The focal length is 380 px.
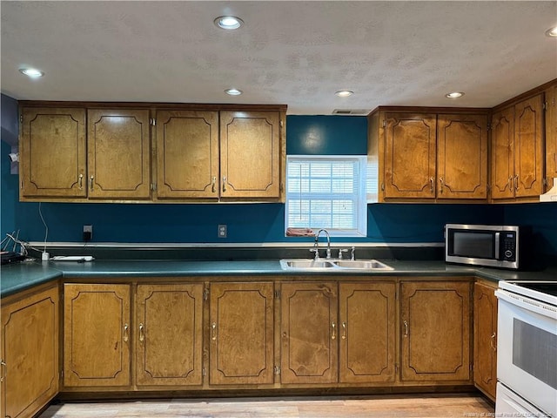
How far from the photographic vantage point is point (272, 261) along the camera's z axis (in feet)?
10.1

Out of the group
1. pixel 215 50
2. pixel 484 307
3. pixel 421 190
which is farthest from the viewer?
pixel 421 190

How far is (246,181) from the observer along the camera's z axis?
9.68 ft

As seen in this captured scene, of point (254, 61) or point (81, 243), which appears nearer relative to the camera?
point (254, 61)

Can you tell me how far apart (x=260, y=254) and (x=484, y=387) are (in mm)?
1859

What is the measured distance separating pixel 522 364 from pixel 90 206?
3.23 metres

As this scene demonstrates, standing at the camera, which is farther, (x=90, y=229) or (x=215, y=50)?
(x=90, y=229)

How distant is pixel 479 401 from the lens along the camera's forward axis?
2.65 m

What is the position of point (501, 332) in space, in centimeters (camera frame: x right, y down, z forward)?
(133, 74, 229)

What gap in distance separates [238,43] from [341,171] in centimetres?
184

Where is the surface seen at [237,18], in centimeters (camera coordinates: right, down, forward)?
(-17, -80, 162)

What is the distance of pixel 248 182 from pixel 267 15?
1502 mm

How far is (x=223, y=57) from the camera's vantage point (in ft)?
6.68

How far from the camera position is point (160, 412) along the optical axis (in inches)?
98.9

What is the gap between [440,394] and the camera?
9.04ft

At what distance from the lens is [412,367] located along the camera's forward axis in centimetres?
271

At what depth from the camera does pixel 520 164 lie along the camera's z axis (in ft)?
8.89

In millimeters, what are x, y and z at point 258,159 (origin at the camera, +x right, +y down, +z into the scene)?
(-157, -379, 2955)

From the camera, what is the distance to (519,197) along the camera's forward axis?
2.74m

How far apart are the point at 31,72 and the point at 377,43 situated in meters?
1.99

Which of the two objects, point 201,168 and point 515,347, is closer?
point 515,347

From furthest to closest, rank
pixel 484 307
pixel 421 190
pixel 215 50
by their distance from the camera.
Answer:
pixel 421 190 → pixel 484 307 → pixel 215 50

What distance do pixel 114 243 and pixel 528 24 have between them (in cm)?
309
